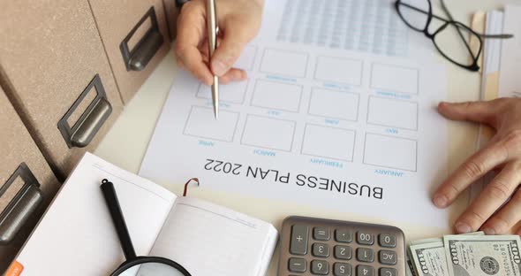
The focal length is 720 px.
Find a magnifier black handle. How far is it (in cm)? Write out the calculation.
Pixel: (118, 218)
Edge pixels: (104, 180), (132, 259)
Size in pixels = √((132 - 104)² + (259 - 180)²) = 84 px
True size ≈ 5.8 cm
Depth = focal length · true size / size in pixels = 720 · 5.8 / 84 = 49.7 cm
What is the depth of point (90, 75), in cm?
52.0
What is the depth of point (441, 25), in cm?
63.9
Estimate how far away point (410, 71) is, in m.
0.60
